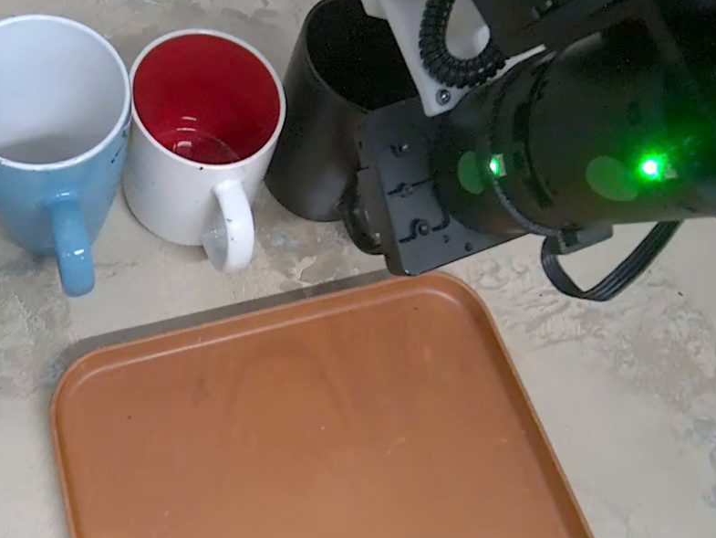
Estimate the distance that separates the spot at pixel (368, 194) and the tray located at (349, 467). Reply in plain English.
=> The real-world distance between the spot at pixel (368, 194) and the tray located at (349, 467) is approximately 0.149 m.
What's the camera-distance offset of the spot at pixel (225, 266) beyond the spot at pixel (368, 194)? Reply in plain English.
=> The spot at pixel (225, 266) is farther from the camera than the spot at pixel (368, 194) by 0.052 m.
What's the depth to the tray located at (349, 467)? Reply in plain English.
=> Looking through the camera, the tray located at (349, 467) is about 0.342 m away.
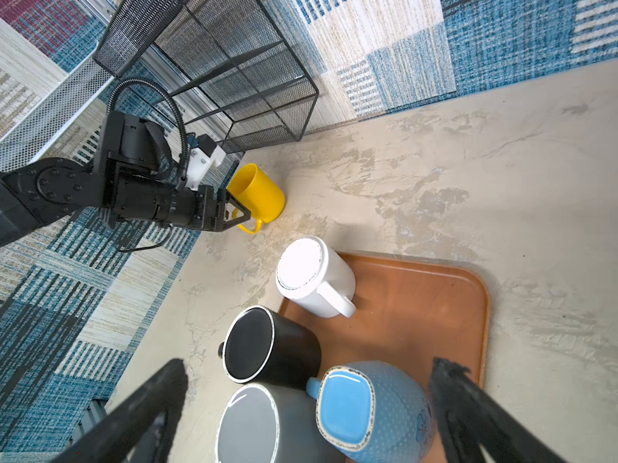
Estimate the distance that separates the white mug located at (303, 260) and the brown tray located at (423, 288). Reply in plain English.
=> The real-world distance between the white mug located at (303, 260) and the brown tray located at (423, 288) is approximately 0.149 m.
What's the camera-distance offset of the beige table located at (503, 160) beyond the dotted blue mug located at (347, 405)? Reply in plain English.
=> The beige table located at (503, 160) is farther from the camera than the dotted blue mug located at (347, 405) by 0.134 m.
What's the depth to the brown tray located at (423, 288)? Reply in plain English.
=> Looking through the camera, the brown tray located at (423, 288) is about 0.313 m away.
